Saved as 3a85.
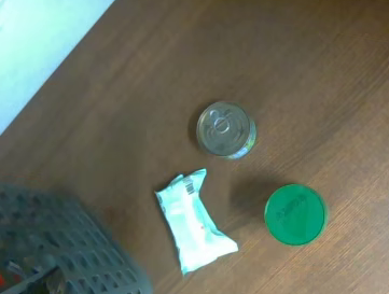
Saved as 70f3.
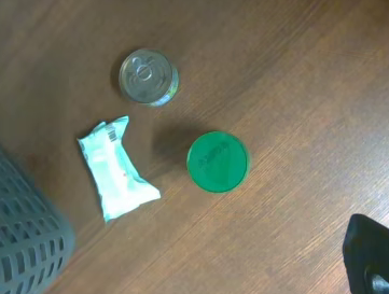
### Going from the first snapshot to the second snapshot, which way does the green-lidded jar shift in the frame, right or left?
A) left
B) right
A

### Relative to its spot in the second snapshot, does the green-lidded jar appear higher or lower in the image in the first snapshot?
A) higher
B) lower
B

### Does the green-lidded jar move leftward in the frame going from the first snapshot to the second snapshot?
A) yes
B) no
A

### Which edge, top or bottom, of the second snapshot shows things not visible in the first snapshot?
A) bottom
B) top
A

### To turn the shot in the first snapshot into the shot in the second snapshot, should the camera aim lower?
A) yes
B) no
A

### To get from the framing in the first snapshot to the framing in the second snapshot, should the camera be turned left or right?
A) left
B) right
B

